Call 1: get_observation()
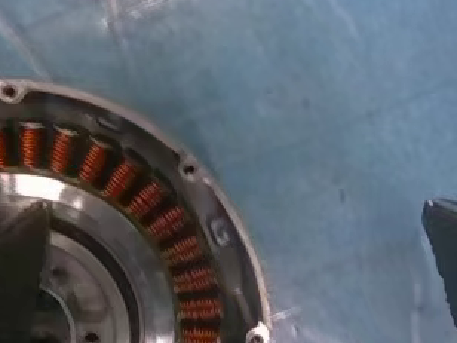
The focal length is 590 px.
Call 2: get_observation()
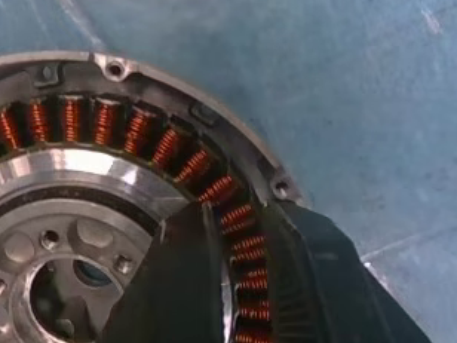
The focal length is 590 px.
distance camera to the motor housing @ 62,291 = 11.3 cm.
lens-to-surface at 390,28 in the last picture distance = 12.6 cm.
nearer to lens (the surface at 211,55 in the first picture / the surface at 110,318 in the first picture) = The surface at 110,318 in the first picture.
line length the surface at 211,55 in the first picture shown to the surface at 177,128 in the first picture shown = 1.8 cm.
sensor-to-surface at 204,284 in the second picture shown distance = 7.1 cm.
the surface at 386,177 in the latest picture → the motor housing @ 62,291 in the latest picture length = 7.3 cm.
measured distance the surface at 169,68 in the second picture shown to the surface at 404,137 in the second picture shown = 5.3 cm.
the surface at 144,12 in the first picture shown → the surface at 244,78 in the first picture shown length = 2.6 cm.
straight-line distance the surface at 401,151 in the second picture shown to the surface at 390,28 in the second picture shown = 2.7 cm.
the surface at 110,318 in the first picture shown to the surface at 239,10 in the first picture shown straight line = 7.1 cm.
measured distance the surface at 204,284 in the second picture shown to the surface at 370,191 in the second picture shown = 7.2 cm.
